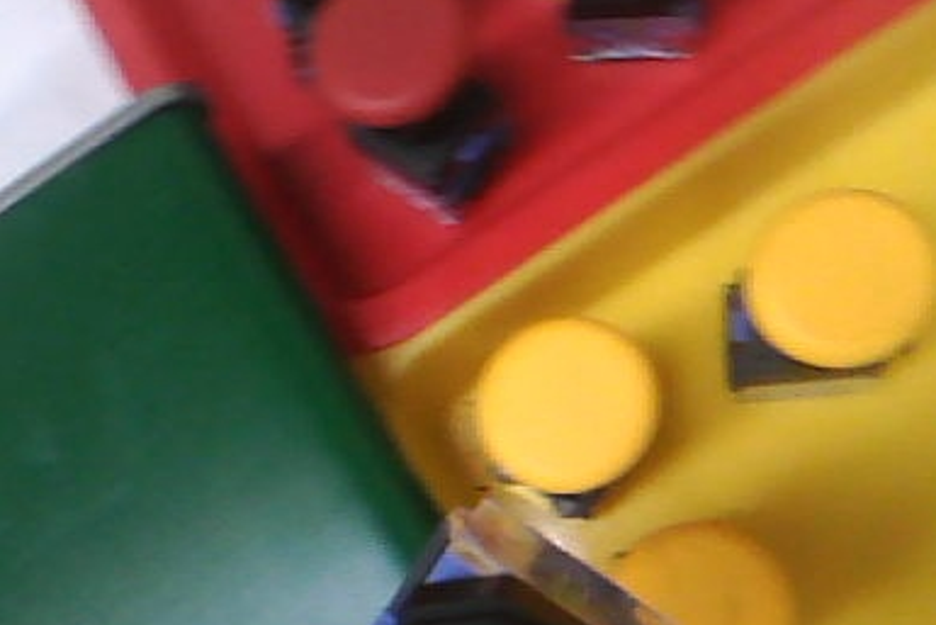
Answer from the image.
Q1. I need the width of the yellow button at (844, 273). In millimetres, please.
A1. Approximately 36 millimetres.

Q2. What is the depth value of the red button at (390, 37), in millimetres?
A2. Approximately 267 millimetres.

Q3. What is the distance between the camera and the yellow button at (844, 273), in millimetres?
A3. Approximately 245 millimetres.

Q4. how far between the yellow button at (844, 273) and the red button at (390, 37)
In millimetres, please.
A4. Approximately 111 millimetres.

